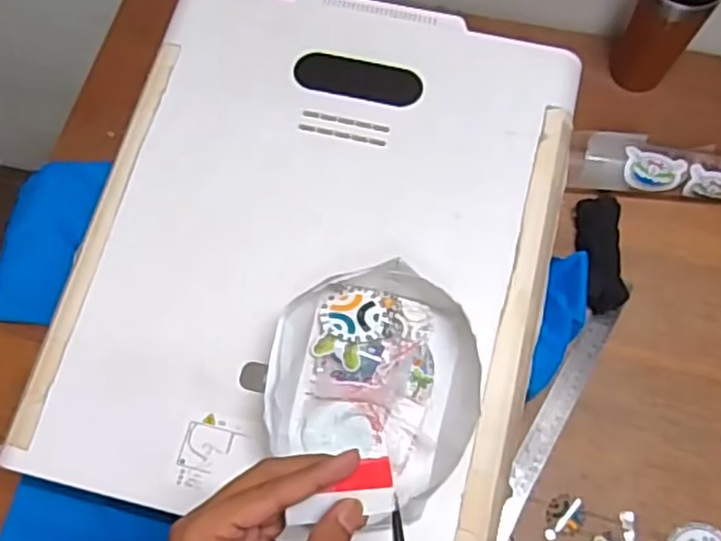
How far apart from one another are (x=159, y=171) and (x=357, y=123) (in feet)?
0.612

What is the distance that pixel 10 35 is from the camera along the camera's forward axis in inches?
69.53

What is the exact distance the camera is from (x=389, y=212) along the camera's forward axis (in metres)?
0.631

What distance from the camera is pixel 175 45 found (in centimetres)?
70.9

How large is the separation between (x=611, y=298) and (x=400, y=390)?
1.007 feet

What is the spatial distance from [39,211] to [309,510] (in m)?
0.582

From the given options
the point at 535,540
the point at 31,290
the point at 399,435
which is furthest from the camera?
the point at 31,290

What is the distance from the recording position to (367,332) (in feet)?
1.848

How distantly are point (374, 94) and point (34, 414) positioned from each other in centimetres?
41.6

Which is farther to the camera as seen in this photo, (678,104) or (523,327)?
(678,104)

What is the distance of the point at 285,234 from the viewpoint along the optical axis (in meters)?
0.621

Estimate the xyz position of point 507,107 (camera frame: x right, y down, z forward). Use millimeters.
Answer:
(136, -150, 672)

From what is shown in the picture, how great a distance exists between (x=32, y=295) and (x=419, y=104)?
47.0 cm

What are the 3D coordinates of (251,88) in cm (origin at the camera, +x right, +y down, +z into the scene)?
(-10.4, -17.1, 67.9)

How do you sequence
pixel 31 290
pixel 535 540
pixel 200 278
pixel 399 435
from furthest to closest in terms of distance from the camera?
pixel 31 290
pixel 535 540
pixel 200 278
pixel 399 435

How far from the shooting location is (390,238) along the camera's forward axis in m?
0.621

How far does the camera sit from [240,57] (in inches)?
27.26

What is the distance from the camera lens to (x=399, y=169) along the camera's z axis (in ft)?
2.120

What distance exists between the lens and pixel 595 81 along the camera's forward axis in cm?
90.6

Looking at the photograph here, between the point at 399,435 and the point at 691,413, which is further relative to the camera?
the point at 691,413

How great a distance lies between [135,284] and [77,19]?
4.772 feet

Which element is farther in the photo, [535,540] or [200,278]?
[535,540]

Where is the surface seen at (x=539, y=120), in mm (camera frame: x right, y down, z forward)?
(164, -136, 664)
